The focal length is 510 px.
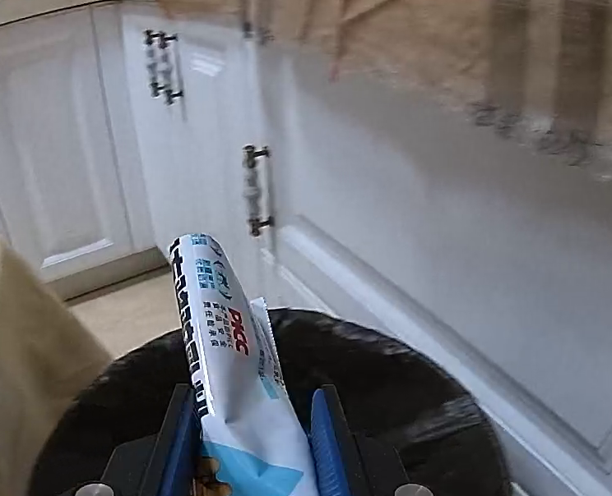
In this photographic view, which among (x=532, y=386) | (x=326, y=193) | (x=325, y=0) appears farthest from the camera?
(x=326, y=193)

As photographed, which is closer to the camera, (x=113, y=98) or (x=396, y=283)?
(x=396, y=283)

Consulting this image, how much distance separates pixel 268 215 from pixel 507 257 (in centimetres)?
34.3

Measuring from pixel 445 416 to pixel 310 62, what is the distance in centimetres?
32.8

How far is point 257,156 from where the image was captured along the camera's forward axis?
57.0cm

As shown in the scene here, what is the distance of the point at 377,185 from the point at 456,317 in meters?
0.130

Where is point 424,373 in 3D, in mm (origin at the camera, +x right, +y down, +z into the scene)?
(77, 80, 315)

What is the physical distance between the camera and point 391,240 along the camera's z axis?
43.6 cm

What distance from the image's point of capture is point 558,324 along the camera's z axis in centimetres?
30.3

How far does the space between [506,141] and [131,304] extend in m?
1.076

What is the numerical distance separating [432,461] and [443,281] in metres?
0.153

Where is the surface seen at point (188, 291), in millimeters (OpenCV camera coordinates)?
(-30, 11, 128)

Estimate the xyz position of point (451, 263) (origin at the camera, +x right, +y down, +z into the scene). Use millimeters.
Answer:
(112, 11, 379)

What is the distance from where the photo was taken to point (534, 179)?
0.289 metres

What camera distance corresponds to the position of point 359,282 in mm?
506

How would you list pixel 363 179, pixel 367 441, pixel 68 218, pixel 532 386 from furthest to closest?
pixel 68 218 → pixel 363 179 → pixel 532 386 → pixel 367 441

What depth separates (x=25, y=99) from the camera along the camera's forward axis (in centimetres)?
91.2

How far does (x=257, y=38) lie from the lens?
39.8 cm

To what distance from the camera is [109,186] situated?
1122 millimetres

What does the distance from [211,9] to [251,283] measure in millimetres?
411

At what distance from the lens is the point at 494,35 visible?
0.222m

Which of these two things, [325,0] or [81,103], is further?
[81,103]

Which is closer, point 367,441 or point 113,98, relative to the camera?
point 367,441
